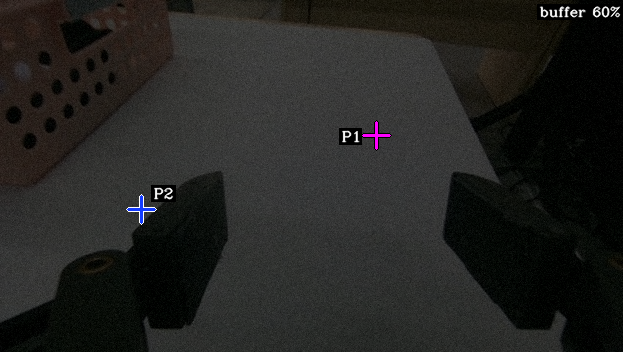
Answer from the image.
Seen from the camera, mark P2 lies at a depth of 164mm.
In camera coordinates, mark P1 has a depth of 223mm.
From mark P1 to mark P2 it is 153mm.
